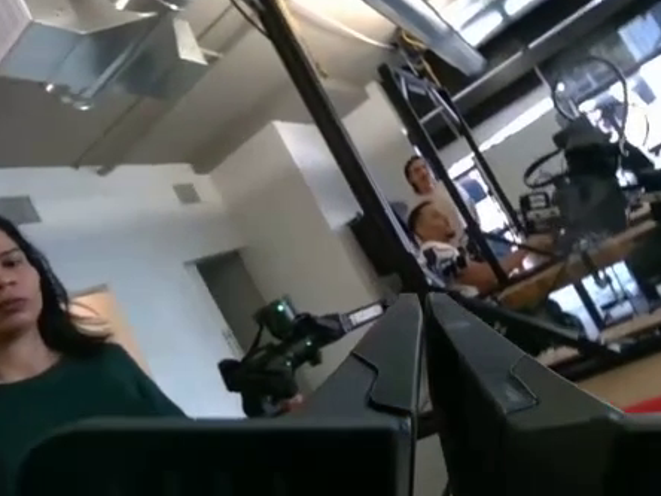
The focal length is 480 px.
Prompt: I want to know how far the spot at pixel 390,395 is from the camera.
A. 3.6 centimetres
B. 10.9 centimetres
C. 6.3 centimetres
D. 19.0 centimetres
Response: C. 6.3 centimetres

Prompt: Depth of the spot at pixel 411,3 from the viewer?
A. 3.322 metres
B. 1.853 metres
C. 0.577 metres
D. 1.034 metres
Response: A. 3.322 metres

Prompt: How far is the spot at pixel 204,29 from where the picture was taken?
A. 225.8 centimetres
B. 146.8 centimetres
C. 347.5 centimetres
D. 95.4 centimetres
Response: C. 347.5 centimetres

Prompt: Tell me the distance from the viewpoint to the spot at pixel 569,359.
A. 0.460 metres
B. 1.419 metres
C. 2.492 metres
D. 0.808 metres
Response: D. 0.808 metres

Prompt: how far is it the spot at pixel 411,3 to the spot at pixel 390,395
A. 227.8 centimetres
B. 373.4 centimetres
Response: B. 373.4 centimetres

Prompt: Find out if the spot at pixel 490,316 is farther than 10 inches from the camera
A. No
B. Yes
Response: B. Yes

